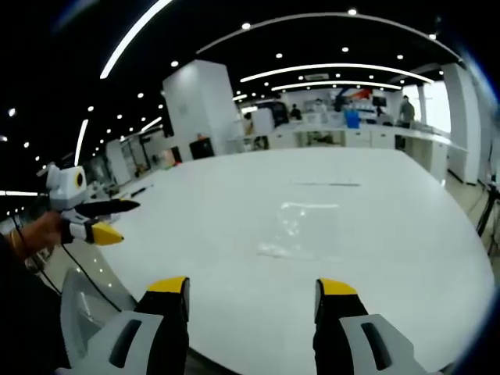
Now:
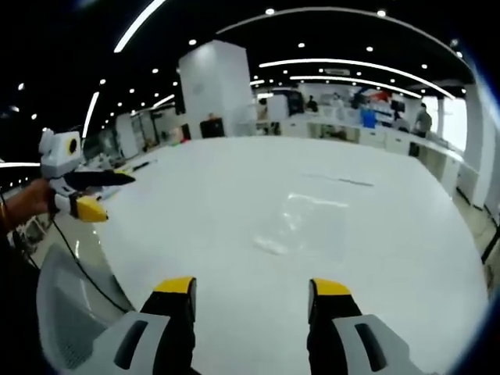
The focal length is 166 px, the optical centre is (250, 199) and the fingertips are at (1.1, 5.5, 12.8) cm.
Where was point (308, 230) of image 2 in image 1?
[305, 233]
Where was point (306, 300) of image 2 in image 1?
[313, 299]
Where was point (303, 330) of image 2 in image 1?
[309, 328]
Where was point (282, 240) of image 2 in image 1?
[283, 245]
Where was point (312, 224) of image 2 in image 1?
[307, 227]
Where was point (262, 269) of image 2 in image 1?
[267, 272]
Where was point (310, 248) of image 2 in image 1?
[310, 250]
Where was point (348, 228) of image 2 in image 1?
[341, 226]
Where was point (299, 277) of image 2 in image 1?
[302, 276]
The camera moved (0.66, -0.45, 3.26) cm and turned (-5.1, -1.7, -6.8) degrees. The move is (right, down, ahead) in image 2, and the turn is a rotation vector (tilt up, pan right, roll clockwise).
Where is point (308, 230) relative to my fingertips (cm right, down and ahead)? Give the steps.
Same point in image 1: (305, 233)
Lens distortion: small
Without the rotation = (305, 233) rotated by (5.1, 1.7, 6.8) degrees = (306, 225)
Shift in y = 225 - 230 = -5 px, too small to triangulate
Estimated depth ~ 31.6 cm
Right of the camera ~ 11.5 cm
Down from the camera ~ 6.2 cm
Offset = (right, down, depth) - fingertips = (11.5, 6.2, 31.6) - (1.1, 5.5, 12.8) = (10.4, 0.7, 18.8) cm
Is that point where the fingertips would close? no
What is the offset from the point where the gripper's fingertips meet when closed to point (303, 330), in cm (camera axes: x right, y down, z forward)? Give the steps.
Same point in image 1: (309, 328)
Lens distortion: too large to triangulate
Estimated depth ~ 15.5 cm
Right of the camera ~ 6.7 cm
Down from the camera ~ 16.8 cm
Offset = (right, down, depth) - fingertips = (6.7, 16.8, 15.5) - (1.1, 5.5, 12.8) = (5.6, 11.3, 2.7) cm
Is that point where the fingertips would close? no
